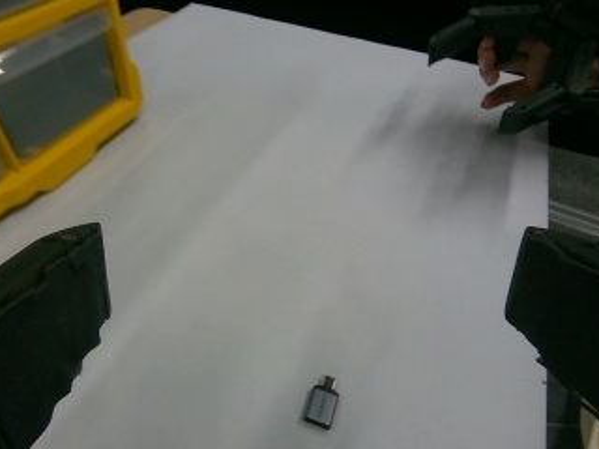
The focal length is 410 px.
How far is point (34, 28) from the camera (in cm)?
26.7
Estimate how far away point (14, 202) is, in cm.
29.4
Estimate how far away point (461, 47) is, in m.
0.333
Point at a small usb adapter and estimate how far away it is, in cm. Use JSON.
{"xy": [321, 405], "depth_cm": 21.3}
